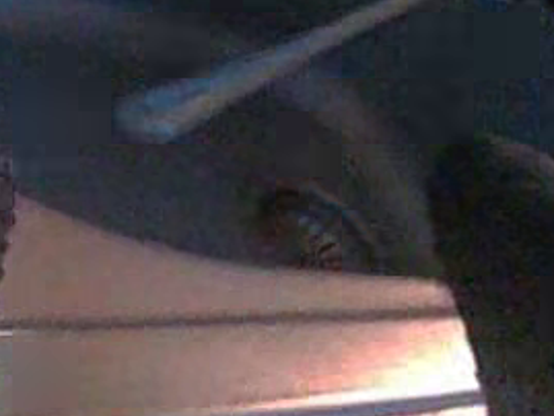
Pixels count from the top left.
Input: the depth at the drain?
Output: That's 20.7 inches.
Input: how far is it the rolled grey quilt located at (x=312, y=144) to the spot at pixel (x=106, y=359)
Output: No rolled grey quilt in view, so I can't say.
